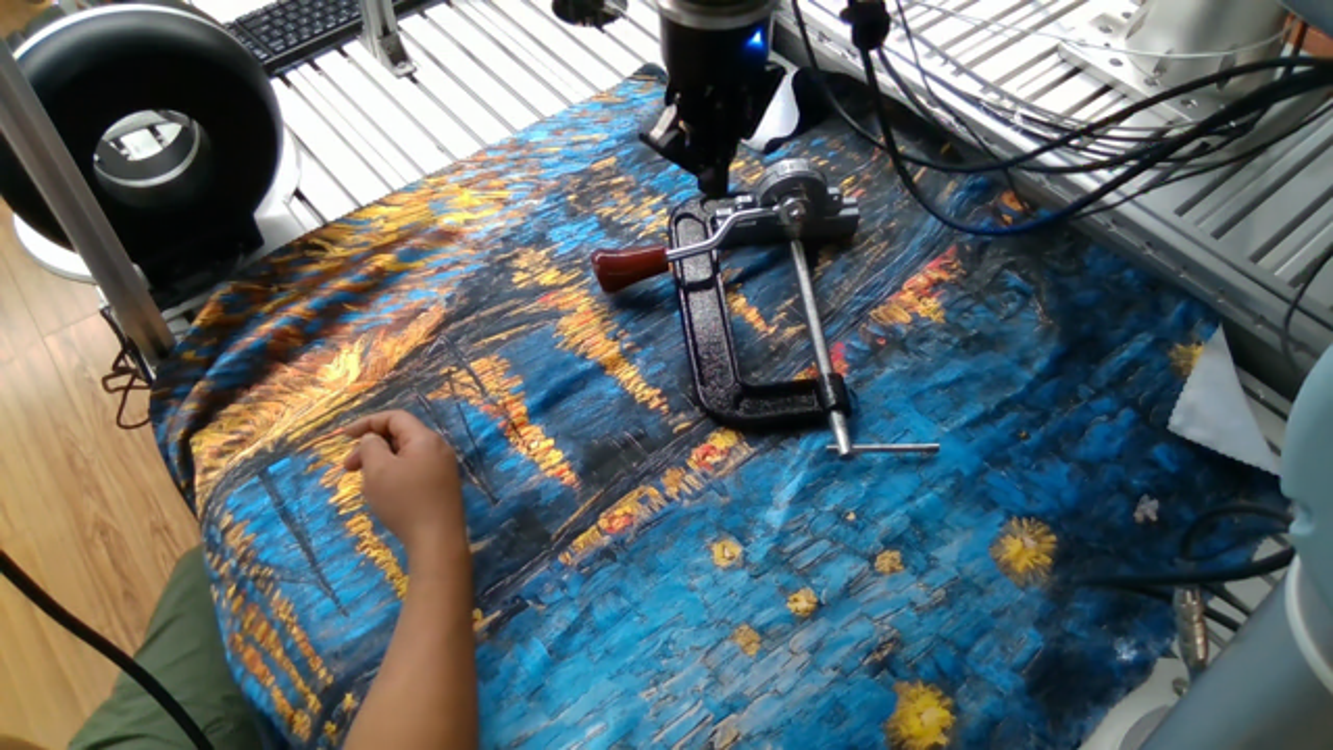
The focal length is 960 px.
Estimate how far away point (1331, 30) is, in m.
0.357
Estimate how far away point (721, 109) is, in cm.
67.2
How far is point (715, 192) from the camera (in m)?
0.750
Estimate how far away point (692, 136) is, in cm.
71.3
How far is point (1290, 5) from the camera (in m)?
0.368
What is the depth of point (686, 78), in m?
0.641
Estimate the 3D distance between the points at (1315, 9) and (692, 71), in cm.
36.3
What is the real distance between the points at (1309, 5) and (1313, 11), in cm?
0.3
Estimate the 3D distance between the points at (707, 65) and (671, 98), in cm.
4.5
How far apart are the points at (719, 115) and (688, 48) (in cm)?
6.5
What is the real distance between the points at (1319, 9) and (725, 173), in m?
0.433
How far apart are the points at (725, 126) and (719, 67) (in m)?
0.068
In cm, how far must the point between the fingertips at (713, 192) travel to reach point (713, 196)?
0.9
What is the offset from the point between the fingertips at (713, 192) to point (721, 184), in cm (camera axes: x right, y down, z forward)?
0.6, -0.3, -1.9
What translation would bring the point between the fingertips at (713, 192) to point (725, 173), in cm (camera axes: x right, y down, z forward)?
0.8, -1.0, -2.3
